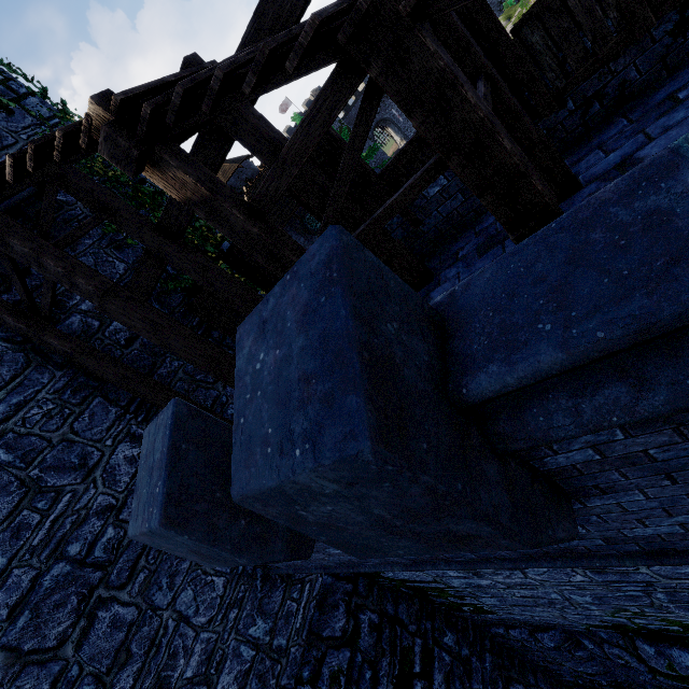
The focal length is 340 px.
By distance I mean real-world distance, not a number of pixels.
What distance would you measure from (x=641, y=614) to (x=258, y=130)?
9404mm

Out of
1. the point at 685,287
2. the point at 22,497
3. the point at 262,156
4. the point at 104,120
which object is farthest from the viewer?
the point at 22,497

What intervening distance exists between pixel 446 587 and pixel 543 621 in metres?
2.64

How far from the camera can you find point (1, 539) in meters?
5.05

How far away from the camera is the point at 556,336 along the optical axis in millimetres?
1571

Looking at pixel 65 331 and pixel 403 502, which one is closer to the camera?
pixel 403 502

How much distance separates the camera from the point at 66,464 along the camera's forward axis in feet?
19.0

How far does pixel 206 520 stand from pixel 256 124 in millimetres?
4437

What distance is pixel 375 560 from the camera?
4.67 m

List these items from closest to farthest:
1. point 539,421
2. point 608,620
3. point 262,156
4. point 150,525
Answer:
point 539,421 < point 150,525 < point 262,156 < point 608,620

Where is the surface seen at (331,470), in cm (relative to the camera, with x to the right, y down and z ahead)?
(-6, 58, 157)

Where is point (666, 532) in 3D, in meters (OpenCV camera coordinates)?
(2.31, 1.34, 2.46)

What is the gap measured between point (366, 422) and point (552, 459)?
4.50 feet

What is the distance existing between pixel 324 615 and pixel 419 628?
266 cm

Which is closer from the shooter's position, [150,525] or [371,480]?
[371,480]

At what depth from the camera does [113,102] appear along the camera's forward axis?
2.80 meters

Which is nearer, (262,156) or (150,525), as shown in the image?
(150,525)

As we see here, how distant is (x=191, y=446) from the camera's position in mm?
3805

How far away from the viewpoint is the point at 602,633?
728 centimetres

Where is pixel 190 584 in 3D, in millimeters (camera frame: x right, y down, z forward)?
(-2785, 4319, 6211)

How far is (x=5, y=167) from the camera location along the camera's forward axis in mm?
3631

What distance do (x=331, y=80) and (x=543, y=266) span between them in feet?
6.33

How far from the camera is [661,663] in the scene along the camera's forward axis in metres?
6.55
